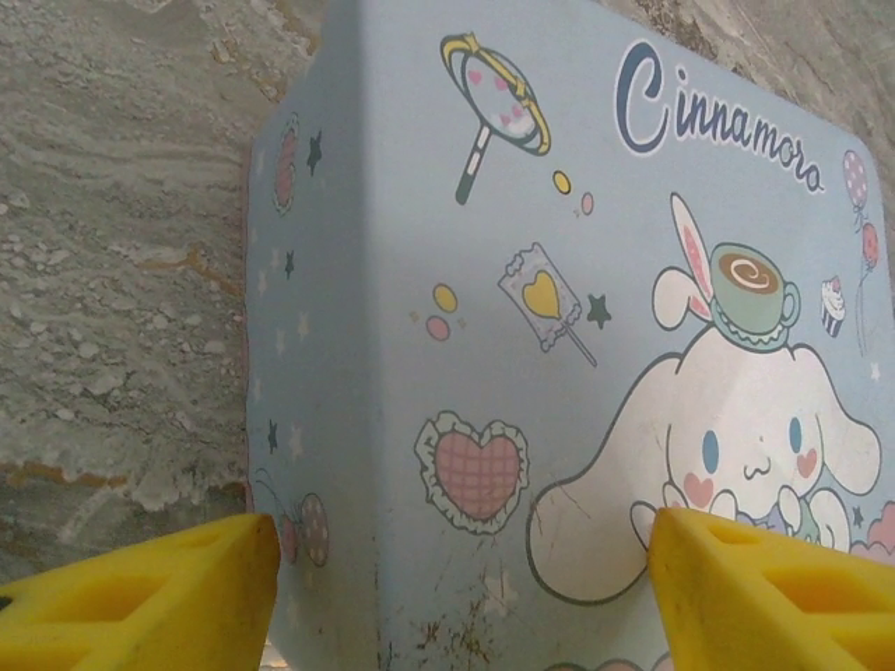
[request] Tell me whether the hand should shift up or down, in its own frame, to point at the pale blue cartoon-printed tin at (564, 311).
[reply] Move up.
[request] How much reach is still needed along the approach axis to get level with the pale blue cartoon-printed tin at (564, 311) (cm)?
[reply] 1.8 centimeters along the approach axis.
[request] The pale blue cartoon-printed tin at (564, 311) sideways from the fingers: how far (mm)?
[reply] My estimate is 17 millimeters right.
